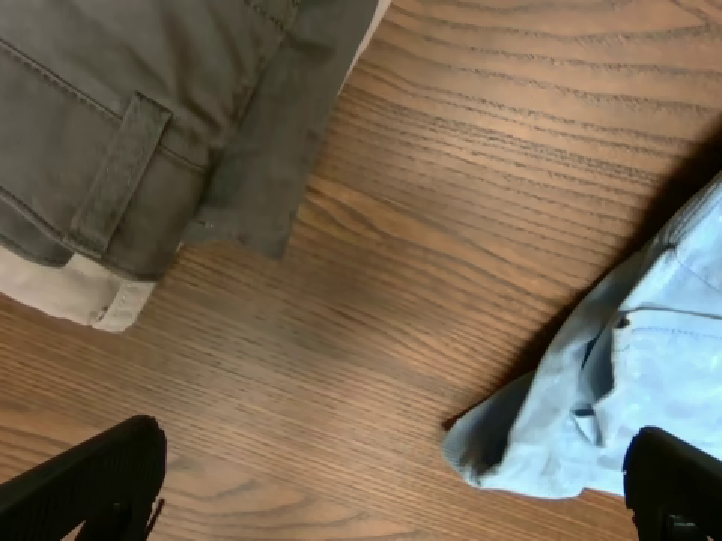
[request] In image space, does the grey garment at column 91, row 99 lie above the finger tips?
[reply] Yes.
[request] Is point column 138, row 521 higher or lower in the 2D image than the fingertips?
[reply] In the 2D image, point column 138, row 521 appears lower than the fingertips.
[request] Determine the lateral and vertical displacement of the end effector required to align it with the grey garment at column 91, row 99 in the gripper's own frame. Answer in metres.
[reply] It's 0.082 metres left and 0.057 metres up in the gripper's frame.
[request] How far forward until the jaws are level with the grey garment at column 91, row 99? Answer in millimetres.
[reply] Approx. 66 millimetres.
